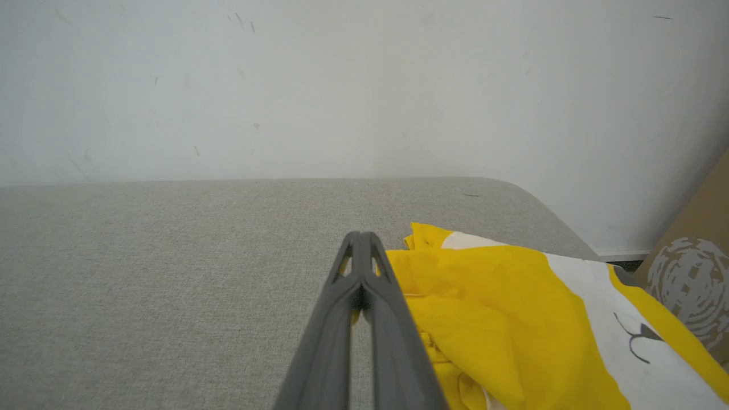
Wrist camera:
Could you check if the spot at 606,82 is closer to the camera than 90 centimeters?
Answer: yes
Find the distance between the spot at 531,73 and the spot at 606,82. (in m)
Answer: about 0.140 meters
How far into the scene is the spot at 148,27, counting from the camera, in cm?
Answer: about 41.8 centimeters
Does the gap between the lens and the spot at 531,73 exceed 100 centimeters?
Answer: no
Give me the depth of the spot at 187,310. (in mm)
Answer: about 211 millimeters
